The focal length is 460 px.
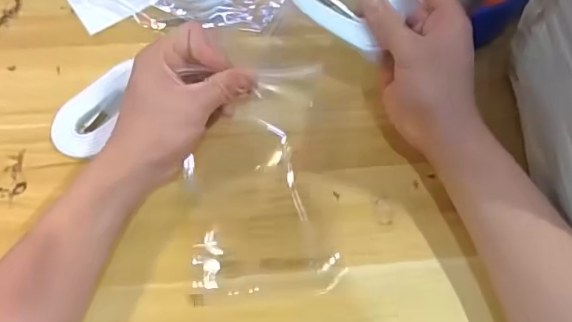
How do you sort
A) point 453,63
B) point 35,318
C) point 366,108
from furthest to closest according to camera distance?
point 366,108 > point 453,63 > point 35,318

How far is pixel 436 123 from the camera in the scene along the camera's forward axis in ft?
1.069

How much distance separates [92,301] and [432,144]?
284mm

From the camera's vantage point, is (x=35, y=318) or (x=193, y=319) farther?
(x=193, y=319)

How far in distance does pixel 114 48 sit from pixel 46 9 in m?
0.088

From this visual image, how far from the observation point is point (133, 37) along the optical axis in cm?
43.7

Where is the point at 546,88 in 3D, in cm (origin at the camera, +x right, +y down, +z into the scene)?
(20.7, -5.8, 36.0)

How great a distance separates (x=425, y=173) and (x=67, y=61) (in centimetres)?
34.2

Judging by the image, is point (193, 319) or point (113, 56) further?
point (113, 56)

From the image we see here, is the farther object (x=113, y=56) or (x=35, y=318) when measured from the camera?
(x=113, y=56)

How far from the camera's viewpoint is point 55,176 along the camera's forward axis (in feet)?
1.271

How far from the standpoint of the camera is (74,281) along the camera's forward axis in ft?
1.017

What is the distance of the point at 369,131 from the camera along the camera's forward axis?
413 mm

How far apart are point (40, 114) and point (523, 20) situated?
0.427m

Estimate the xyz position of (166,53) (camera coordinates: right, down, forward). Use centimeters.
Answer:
(-8.9, -8.0, 33.7)

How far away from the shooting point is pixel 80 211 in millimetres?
318

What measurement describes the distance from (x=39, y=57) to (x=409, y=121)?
0.343 metres

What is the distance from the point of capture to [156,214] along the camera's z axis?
0.379 m

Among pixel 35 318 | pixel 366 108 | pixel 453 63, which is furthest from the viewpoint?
pixel 366 108

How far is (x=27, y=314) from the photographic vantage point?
293 millimetres

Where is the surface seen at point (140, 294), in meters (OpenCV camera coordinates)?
(-0.112, 0.102, 0.354)

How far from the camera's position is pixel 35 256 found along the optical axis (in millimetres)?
307

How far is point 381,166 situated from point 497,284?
129mm
